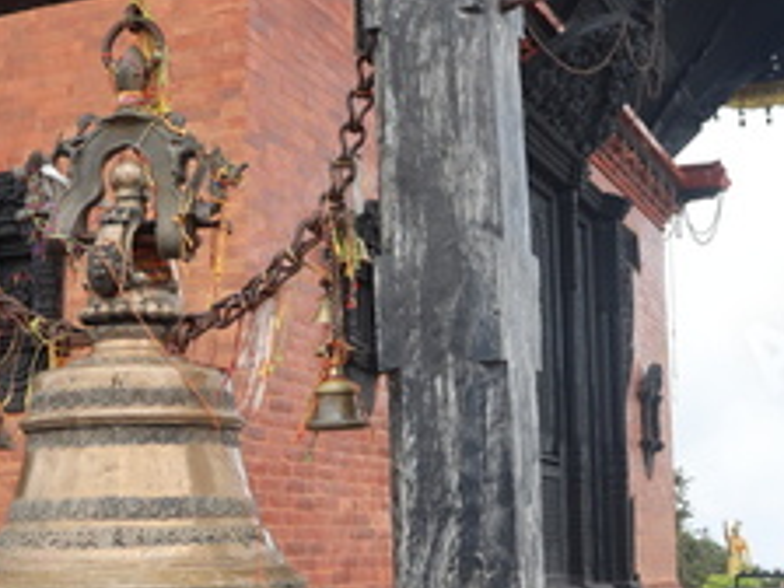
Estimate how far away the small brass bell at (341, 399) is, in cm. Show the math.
Edge pixels: (337, 366), (337, 431)
True size ≈ 17.7 cm
Size in the image = 431 - 366 = 65 px
Focal length ≈ 1380 px
Distance from the camera = focal length × true size / size in the image = 1380 × 17.7 / 65 = 375.8 cm
